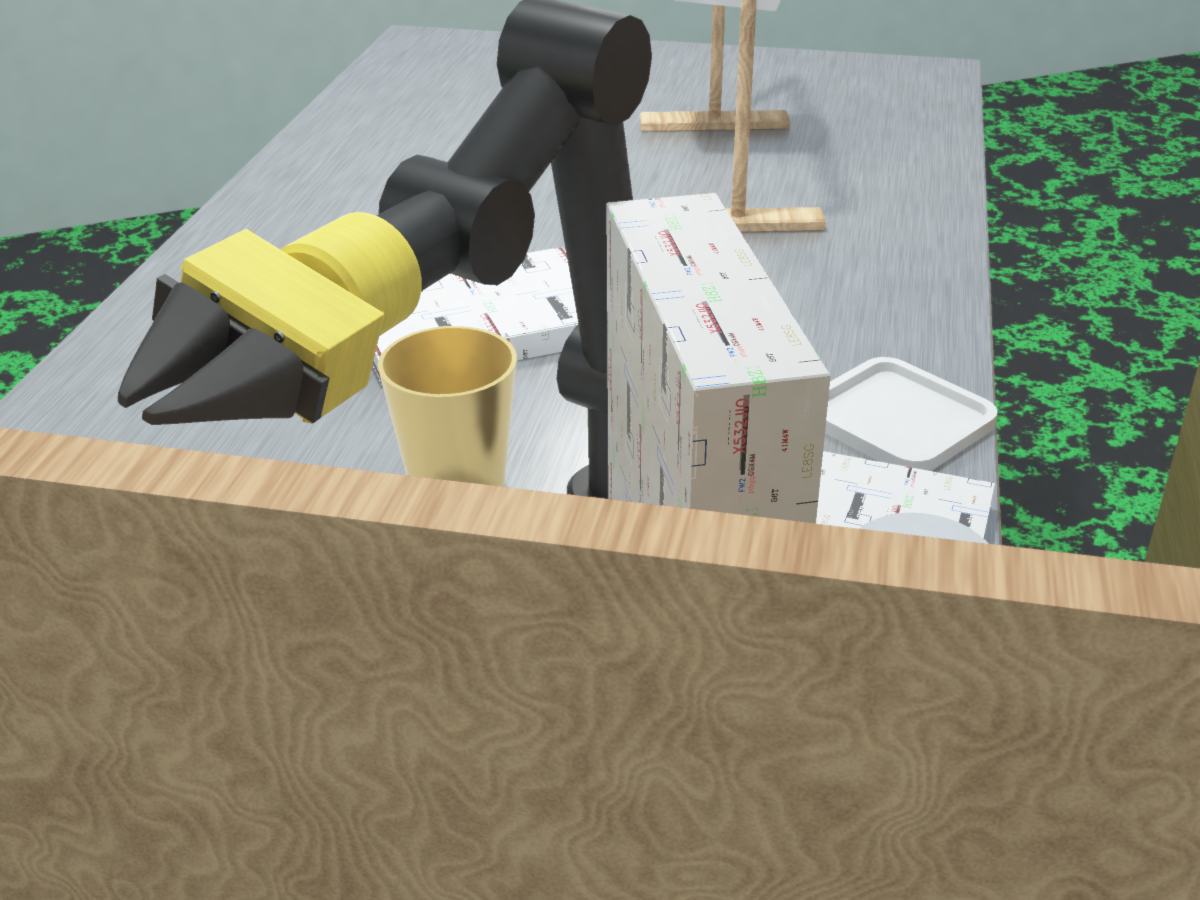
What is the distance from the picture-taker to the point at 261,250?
61.1 cm

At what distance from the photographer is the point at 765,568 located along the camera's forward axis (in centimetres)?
32.4

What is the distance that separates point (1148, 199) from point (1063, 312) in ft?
2.131

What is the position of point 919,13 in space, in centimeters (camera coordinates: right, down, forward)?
(86.0, -117.4, 376.3)

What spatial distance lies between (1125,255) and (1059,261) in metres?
0.155

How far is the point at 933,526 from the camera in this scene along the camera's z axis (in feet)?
2.363

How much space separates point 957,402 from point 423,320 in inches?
16.58

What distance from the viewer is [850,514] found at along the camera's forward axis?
0.910 m

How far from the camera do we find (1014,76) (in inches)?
156.95

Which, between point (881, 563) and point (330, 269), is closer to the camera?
point (881, 563)

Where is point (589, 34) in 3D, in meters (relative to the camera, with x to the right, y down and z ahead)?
(-0.005, -0.203, 0.684)

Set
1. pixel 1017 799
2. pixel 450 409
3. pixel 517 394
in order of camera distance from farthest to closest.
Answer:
pixel 517 394, pixel 450 409, pixel 1017 799

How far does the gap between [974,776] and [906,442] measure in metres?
0.678

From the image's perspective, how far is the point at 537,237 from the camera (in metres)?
1.295

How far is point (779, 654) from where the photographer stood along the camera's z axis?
337 mm

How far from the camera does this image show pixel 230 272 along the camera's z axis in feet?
1.944

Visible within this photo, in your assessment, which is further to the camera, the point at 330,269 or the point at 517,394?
the point at 517,394
